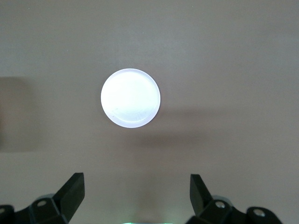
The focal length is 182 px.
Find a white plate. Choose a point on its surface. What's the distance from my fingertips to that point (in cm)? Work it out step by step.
Where the fingertips would meet: at (138, 178), depth ~ 16.4 cm
White plate: at (131, 98), depth ~ 56.9 cm
Ahead = object depth - fingertip depth = 56.9 - 16.4 = 40.5 cm
Right of the fingertips ~ -5.1 cm
Down from the fingertips ~ -10.5 cm
Straight-line distance = sqrt(ahead**2 + right**2 + down**2) = sqrt(40.5**2 + (-5.1)**2 + (-10.5)**2) = 42.1 cm
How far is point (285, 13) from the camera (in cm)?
51.0
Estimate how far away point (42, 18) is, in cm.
54.3
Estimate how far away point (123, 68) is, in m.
0.560
